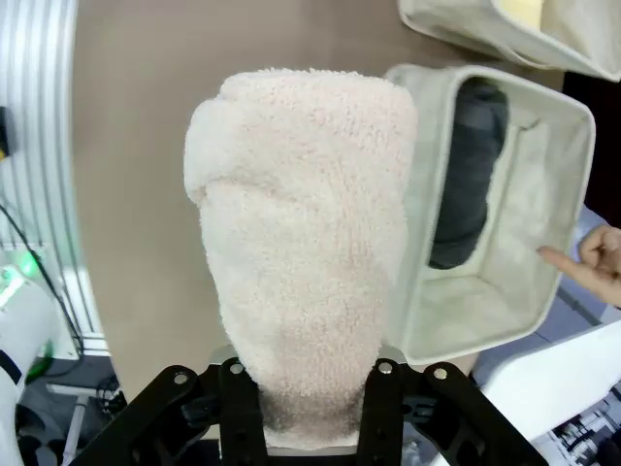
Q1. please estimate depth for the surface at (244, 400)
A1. Approx. 3.5 in.

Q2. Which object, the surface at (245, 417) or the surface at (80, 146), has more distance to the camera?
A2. The surface at (80, 146).

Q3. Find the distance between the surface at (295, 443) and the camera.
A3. Approx. 4.0 in.

